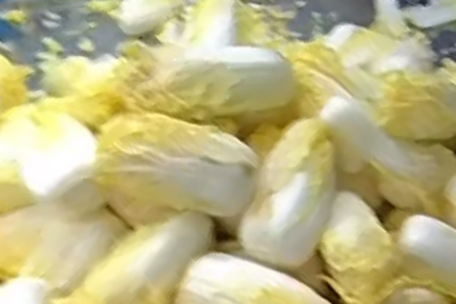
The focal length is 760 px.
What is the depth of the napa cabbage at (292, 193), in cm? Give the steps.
Endpoints: (317, 118), (264, 263)
Real size ≈ 14.7 cm
Apparent size = √((317 − 264)² + (263 − 118)²) = 154 px
Depth = focal length × real size / apparent size = 760 × 14.7 / 154 = 72.5 cm
